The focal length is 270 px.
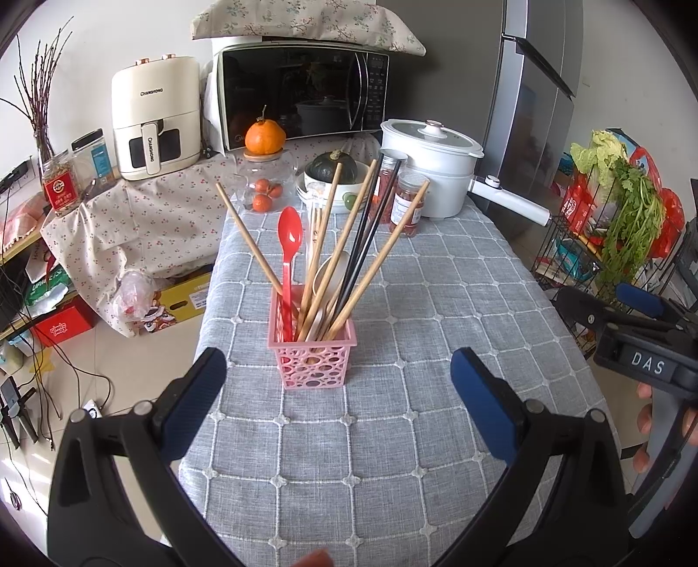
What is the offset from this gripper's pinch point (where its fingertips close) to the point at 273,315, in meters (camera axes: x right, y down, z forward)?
(-0.058, 0.003, 0.110)

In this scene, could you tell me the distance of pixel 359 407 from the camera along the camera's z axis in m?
0.272

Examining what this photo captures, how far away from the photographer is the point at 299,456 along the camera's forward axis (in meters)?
0.225

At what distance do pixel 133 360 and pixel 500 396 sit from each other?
836 millimetres

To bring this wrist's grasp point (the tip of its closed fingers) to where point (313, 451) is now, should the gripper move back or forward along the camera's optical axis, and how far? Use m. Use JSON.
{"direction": "forward", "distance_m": 0.100}

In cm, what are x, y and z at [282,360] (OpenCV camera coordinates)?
(-5.2, 8.1, 24.1)

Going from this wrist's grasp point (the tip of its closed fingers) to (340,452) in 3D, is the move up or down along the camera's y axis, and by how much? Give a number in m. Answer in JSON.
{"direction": "down", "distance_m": 0.147}

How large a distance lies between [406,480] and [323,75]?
0.757m

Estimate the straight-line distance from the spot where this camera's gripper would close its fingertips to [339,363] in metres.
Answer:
0.131

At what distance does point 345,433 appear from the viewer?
24.7 centimetres

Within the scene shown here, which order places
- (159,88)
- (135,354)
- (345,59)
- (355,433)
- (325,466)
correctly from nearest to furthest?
(325,466)
(355,433)
(159,88)
(345,59)
(135,354)

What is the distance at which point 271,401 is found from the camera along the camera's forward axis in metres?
0.269

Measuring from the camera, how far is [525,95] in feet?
1.525

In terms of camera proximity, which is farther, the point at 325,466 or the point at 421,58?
the point at 421,58

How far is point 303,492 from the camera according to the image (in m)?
0.194

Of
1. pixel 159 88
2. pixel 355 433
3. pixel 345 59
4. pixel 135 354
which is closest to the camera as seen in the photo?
pixel 355 433

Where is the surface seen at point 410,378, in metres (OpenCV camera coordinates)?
(0.089, 0.126, 0.299)

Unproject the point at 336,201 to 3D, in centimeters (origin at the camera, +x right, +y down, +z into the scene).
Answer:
(-0.2, -14.4, 51.6)

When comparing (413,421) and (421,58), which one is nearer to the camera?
(413,421)

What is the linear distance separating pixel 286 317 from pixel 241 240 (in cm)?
26.4

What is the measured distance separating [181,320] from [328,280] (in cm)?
64.4

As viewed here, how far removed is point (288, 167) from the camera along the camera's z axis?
0.547 m

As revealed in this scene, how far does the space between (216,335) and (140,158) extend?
46.7cm

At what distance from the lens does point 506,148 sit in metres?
0.555

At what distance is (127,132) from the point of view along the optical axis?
0.397m

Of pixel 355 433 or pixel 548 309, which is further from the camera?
pixel 548 309

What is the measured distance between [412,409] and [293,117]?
63.1 cm
